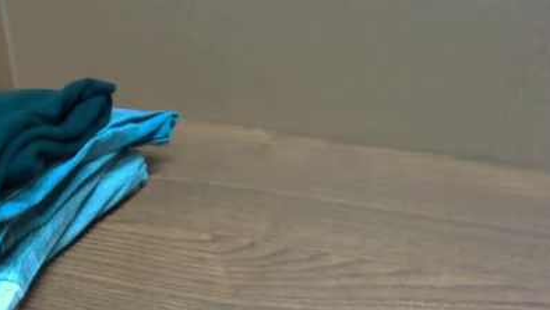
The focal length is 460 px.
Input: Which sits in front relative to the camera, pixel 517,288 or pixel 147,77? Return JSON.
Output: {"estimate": "pixel 517,288"}
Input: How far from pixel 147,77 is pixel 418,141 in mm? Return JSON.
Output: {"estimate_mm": 374}
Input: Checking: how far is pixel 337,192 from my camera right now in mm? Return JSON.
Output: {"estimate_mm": 500}
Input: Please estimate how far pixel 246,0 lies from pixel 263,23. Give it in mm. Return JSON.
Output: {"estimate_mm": 33}
